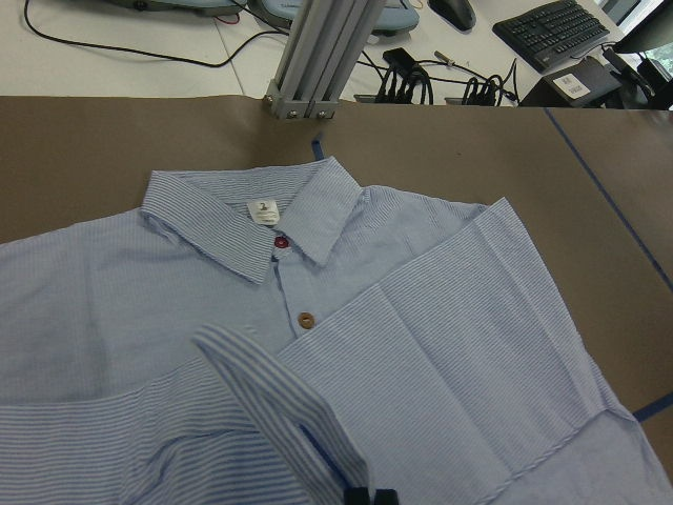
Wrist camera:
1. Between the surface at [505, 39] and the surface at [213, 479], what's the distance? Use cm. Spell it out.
one hundred four centimetres
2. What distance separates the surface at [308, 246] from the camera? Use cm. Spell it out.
forty centimetres
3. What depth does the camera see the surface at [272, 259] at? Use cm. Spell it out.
thirty-nine centimetres
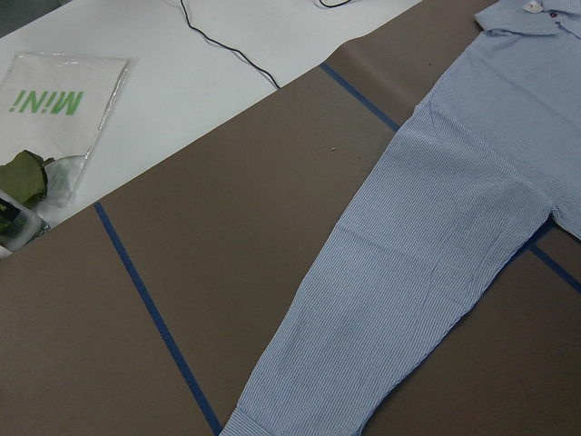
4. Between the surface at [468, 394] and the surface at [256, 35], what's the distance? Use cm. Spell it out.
seventy-six centimetres
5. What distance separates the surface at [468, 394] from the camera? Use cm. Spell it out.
forty-two centimetres
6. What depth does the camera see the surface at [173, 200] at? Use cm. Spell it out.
fifty-eight centimetres
